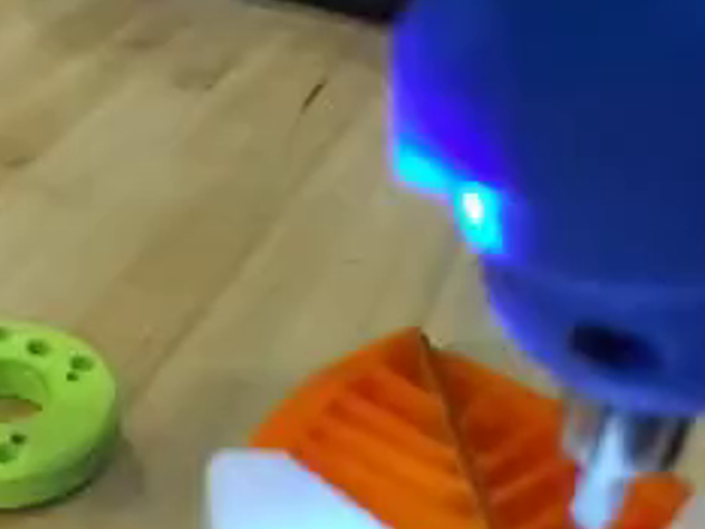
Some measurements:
what's the gap in depth from the surface at (19,451) to the surface at (325,334)
Options: 4.8 inches | 9.4 inches
4.8 inches
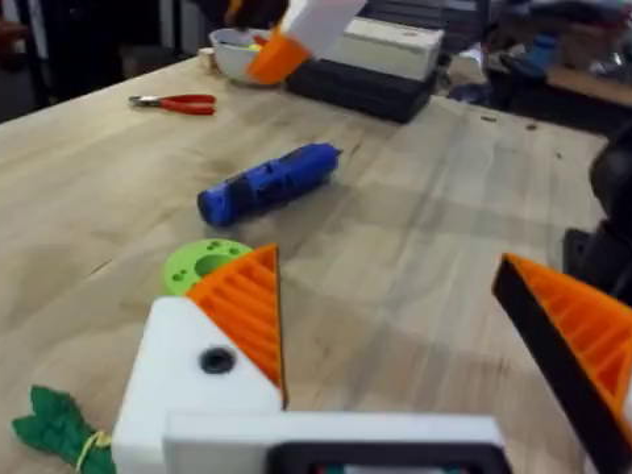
what's the gap in depth from the vegetable at (57,428) to the surface at (493,408)
Options: 7.2 inches | 1.7 inches | 3.5 inches | 0.9 inches
3.5 inches
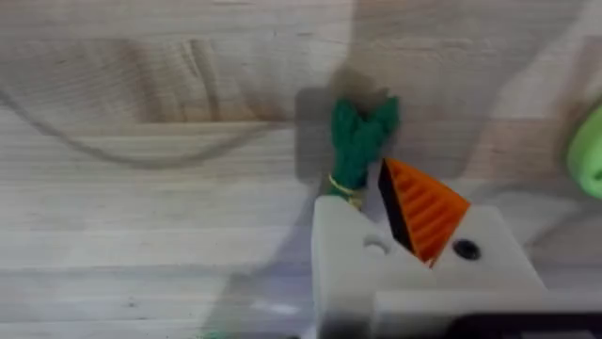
what's the gap in depth from the leafy vegetable at (362,137) to the surface at (501,192)
Options: 2.7 inches | 4.0 inches | 1.8 inches | 1.2 inches
1.2 inches
